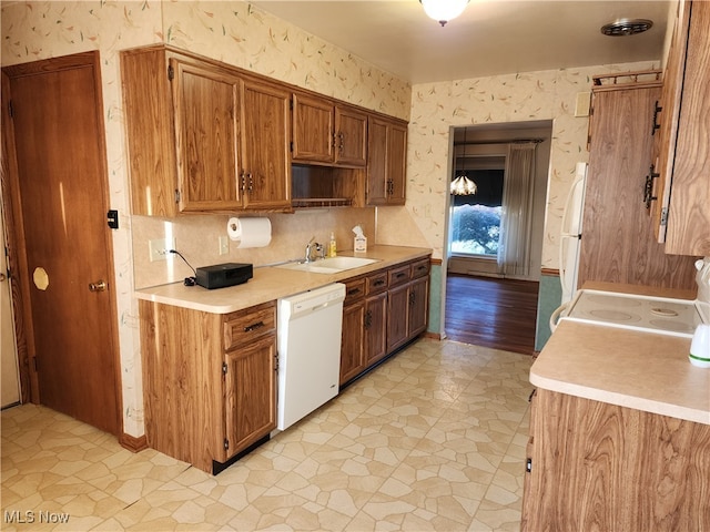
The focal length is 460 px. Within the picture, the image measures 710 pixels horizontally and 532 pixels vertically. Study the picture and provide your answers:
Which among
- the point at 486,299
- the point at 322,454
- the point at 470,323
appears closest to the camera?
the point at 322,454

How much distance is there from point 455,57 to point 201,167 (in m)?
2.27

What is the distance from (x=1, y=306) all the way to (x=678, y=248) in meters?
3.66

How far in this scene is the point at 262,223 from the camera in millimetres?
2961

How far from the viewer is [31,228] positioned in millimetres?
2906

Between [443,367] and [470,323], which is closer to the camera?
[443,367]

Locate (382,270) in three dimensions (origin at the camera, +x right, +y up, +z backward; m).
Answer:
(0.22, -0.04, -3.71)

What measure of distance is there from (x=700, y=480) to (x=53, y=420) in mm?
3336

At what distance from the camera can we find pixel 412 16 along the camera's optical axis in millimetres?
2787

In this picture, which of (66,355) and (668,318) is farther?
(66,355)

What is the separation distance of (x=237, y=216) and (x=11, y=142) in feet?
4.75

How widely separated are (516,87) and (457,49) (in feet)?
3.12

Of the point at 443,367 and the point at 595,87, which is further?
the point at 443,367

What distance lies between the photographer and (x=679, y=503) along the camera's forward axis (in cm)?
130

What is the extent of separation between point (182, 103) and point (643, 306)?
2554mm

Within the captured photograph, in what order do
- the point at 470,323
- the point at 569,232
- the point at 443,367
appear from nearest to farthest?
the point at 569,232, the point at 443,367, the point at 470,323

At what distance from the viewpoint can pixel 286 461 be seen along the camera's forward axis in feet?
8.30

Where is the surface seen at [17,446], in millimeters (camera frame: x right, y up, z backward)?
(-1939, -1035, -2625)

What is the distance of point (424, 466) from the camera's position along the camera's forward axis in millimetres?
2521

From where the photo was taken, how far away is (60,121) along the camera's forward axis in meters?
2.61

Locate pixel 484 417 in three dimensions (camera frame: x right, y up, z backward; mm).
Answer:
(869, -1019, -3076)

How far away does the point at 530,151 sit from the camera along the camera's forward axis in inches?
304

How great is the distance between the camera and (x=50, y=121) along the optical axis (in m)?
2.65
